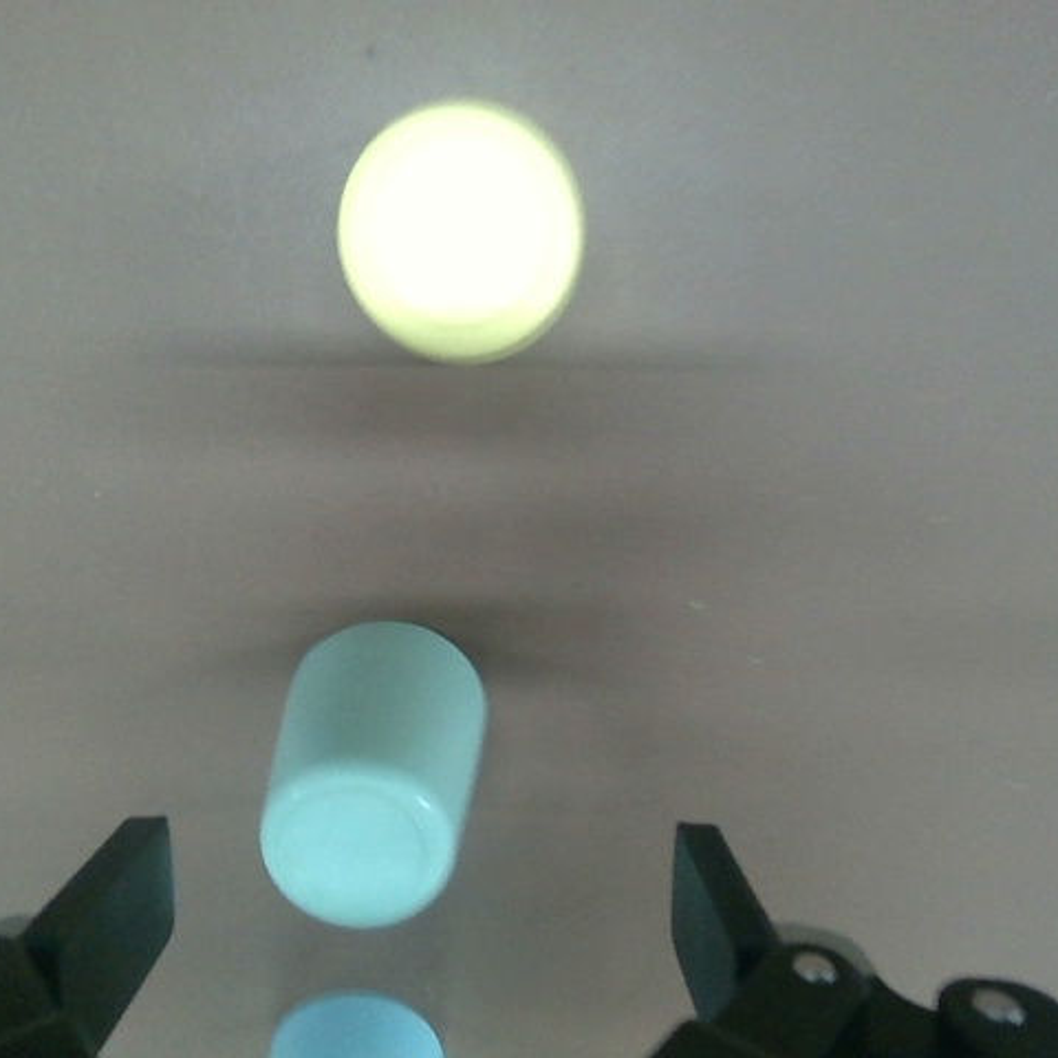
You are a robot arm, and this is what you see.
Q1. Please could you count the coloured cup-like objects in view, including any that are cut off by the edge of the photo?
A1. There are three coloured cup-like objects in view.

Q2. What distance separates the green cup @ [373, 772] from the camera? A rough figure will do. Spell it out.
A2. twenty-four centimetres

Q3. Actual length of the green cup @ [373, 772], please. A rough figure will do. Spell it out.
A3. ten centimetres

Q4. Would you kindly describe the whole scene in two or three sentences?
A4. A plain greyish surface is seen from above, with a bright pale yellow round object near the top and a light teal, cup-like object below it. Part of a blue rounded object shows at the bottom edge. Dark gripper fingers are visible in the two lower corners.

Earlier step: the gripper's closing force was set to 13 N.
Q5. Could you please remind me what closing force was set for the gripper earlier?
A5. The gripper's closing force was set to 13 N.

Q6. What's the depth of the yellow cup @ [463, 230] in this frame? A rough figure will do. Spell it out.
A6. nineteen centimetres

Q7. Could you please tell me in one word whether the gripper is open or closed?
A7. Open

